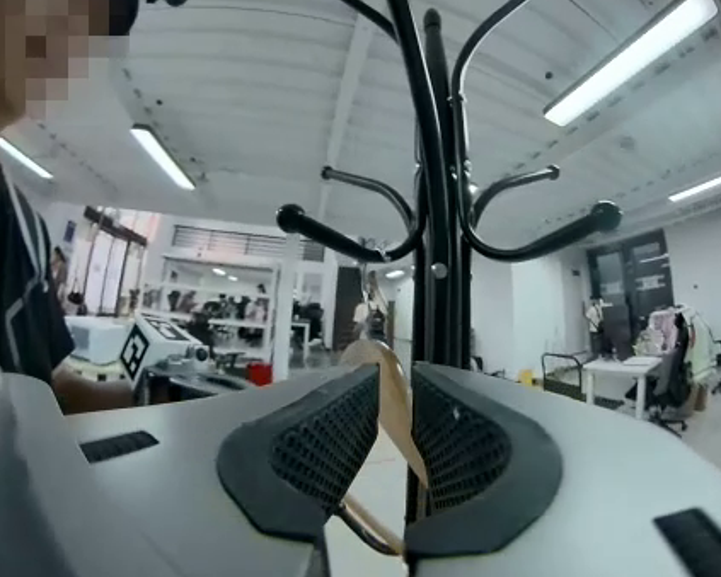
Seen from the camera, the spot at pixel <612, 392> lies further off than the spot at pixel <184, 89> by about 0.68 metres.
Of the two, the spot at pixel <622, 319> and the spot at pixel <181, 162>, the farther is the spot at pixel <181, 162>.
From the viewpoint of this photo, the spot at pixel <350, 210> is 3.89 metres away.
